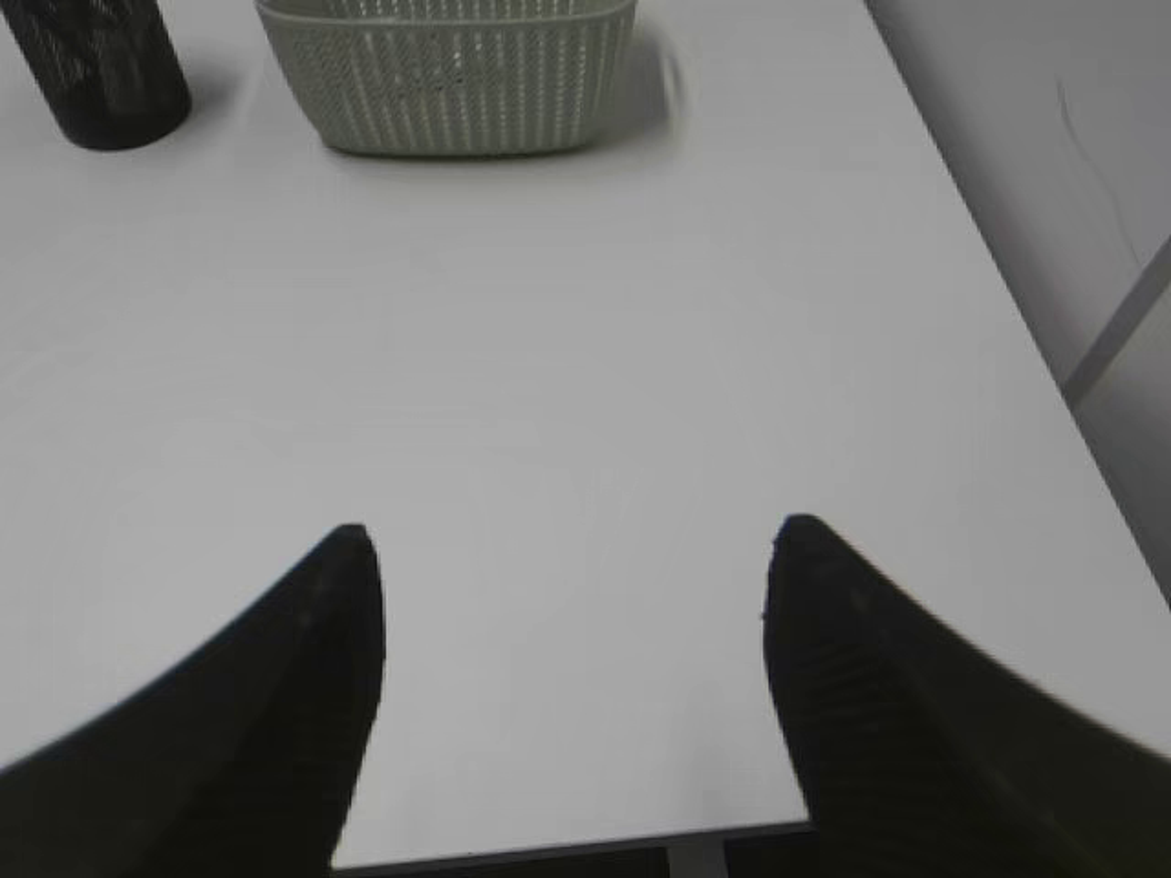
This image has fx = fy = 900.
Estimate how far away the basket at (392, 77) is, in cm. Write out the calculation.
Actual size ≈ 16.8 cm
Opposite edges: (286, 77), (615, 77)
Size in pixels = 615 - 286 = 329 px
Distance from the camera = focal length × actual size / size in pixels = 900 × 16.8 / 329 = 46.0 cm
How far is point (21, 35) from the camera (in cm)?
47.0
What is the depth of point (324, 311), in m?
0.433
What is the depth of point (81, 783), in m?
0.064
